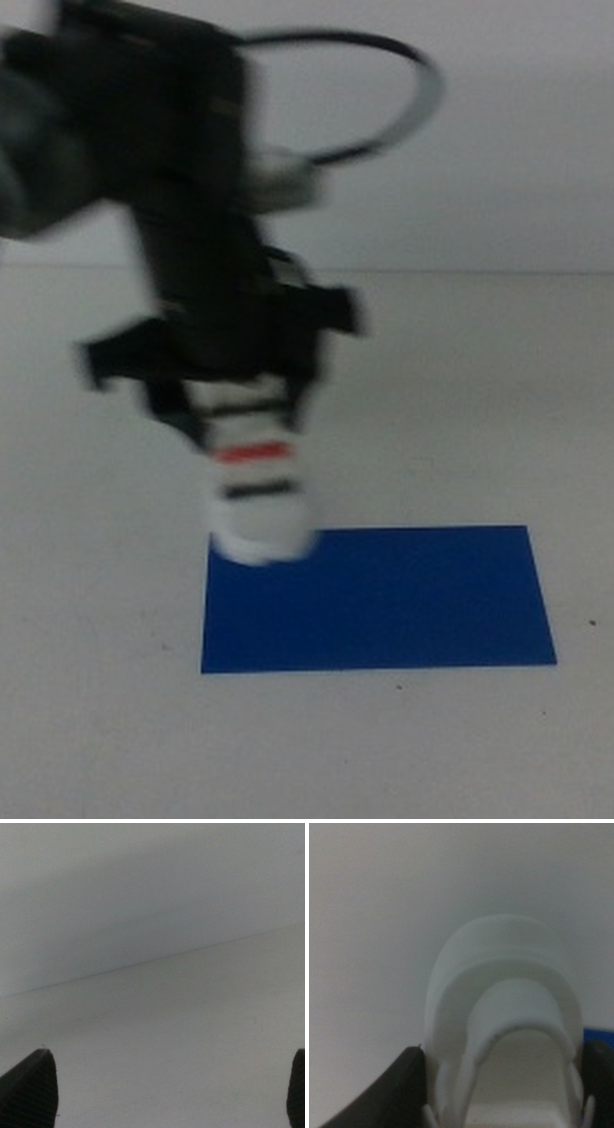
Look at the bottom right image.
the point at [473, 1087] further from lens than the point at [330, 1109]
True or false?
false
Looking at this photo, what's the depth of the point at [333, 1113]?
about 17.0 cm
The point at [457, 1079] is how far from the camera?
about 12.2 cm
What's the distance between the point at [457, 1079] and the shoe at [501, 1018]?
about 2.4 cm
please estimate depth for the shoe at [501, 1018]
about 11.9 cm
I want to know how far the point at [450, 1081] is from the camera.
about 12.4 cm
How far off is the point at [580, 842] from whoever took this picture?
about 13.9 cm
